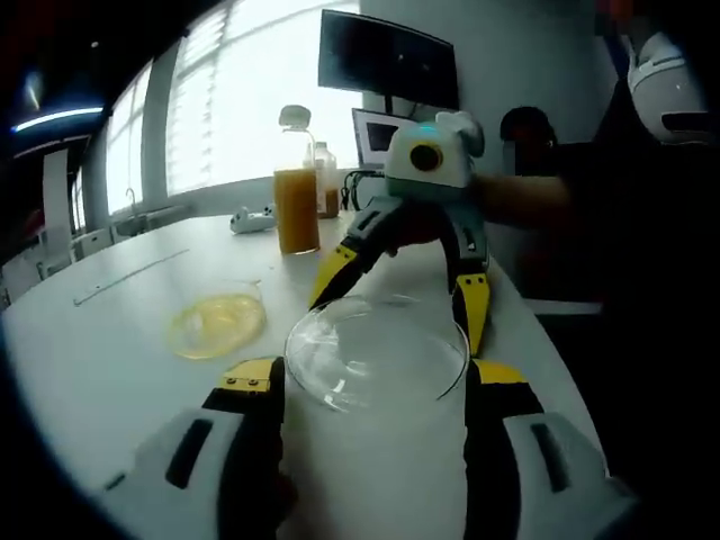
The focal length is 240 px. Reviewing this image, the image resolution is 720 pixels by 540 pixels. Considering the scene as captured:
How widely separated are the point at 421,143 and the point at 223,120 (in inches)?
67.43

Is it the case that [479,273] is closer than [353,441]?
No

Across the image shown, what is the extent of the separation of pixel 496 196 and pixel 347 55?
77.6cm

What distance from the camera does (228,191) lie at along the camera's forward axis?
132.1cm

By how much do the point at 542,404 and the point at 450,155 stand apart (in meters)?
0.182

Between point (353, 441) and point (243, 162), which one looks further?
point (243, 162)

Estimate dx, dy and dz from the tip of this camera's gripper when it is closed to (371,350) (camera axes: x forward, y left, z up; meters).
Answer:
(0.027, -0.004, -0.008)

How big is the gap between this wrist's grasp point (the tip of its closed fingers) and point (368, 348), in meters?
0.029

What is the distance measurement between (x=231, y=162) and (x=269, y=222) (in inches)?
45.62

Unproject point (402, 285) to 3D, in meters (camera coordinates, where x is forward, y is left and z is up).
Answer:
(0.249, -0.034, -0.025)

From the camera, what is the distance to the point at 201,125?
123.3 cm

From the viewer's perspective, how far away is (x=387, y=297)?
22.4 centimetres

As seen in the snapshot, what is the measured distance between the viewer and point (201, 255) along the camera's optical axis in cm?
37.1

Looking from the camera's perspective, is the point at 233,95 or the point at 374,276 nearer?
the point at 374,276

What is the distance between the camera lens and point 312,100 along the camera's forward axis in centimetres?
109.2

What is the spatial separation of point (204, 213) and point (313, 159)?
1564 millimetres

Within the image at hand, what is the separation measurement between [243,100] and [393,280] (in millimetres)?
1627

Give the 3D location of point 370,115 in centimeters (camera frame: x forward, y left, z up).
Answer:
(80.7, -0.5, 56.7)

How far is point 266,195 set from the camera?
1.281 m

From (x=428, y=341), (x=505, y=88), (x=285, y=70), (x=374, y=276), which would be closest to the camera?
(x=428, y=341)

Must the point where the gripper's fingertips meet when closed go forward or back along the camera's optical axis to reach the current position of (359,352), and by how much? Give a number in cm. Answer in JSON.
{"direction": "forward", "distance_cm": 2.4}

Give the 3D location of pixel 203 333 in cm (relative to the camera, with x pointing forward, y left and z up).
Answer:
(16.4, 14.4, -6.3)

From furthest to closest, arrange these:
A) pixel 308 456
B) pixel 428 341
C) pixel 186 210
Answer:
pixel 186 210
pixel 428 341
pixel 308 456

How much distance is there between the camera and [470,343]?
0.132 m

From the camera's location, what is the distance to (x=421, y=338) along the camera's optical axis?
16.1 centimetres

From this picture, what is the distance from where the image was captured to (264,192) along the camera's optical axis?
1.278 meters

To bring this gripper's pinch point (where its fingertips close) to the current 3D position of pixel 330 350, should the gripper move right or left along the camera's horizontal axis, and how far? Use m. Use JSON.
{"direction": "left", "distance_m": 0.023}
